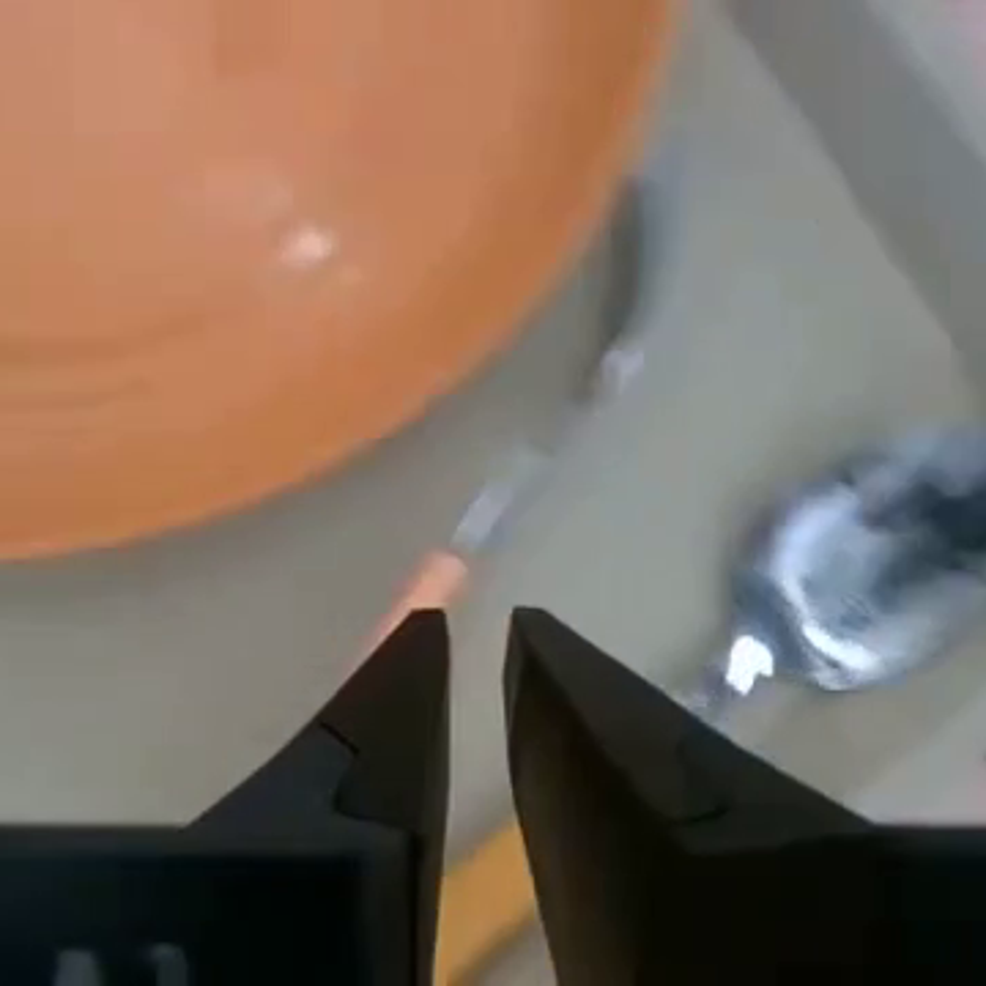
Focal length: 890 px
- Along the approach axis only, how far from the fingertips to the spoon at (x=869, y=576)?
- ~6.7 cm
- The spoon at (x=869, y=576) is to the right of the end effector, true? (Y/N)
- Y
